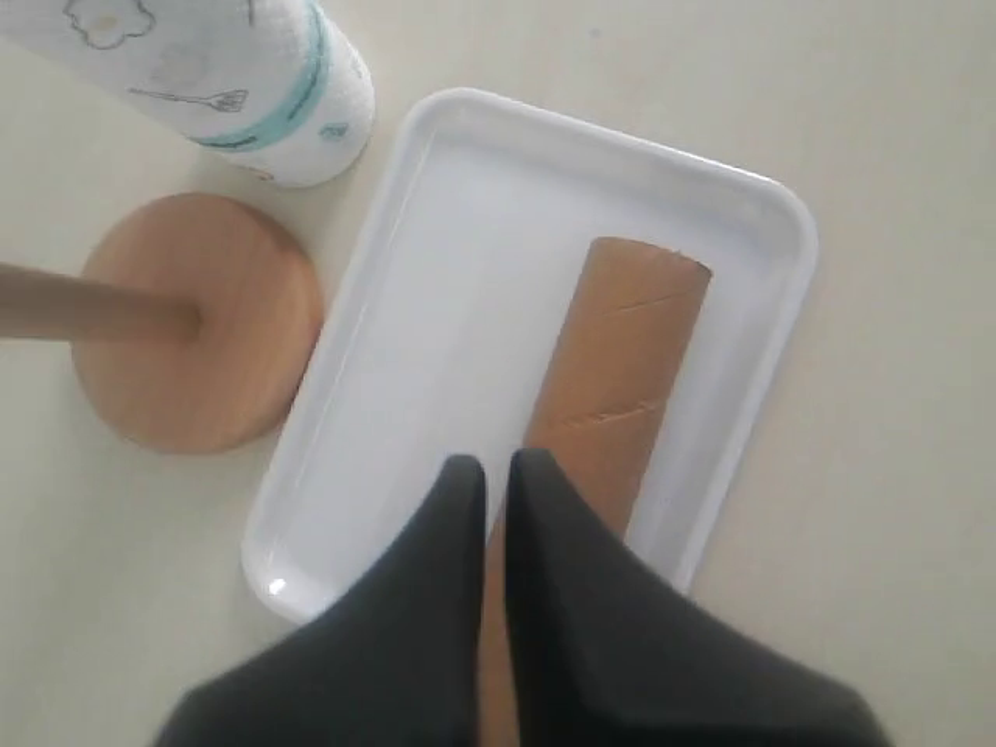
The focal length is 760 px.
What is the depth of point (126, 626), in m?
0.388
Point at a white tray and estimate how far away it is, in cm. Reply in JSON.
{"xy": [500, 187], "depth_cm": 35.6}
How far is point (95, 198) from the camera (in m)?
0.408
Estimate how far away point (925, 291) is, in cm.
31.3
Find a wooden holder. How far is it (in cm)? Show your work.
Position in the image: (192, 315)
Edges: (79, 371), (315, 274)
Size in pixels = sqrt((315 - 79)^2 + (371 - 274)^2) = 255 px
Actual size ≈ 12.7 cm
Depth = focal length * actual size / size in pixels = 760 * 12.7 / 255 = 37.9 cm
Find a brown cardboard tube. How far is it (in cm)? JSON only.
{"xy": [624, 338], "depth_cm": 29.3}
